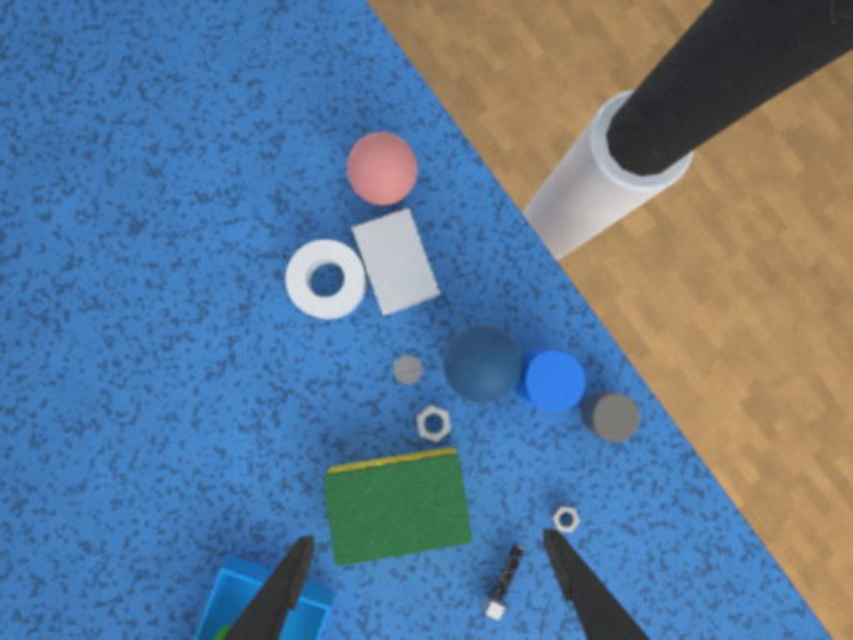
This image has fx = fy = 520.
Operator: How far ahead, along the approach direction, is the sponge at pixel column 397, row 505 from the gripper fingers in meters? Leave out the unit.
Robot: 0.210
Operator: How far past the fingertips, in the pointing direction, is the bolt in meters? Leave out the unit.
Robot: 0.214
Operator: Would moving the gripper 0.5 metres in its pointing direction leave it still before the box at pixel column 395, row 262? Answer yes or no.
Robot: No.
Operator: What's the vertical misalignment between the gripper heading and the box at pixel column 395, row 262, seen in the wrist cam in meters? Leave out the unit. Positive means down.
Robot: -0.077
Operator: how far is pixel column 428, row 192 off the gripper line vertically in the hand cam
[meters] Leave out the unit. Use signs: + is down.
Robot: -0.136
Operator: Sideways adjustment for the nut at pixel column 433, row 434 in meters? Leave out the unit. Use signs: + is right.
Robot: 0.008
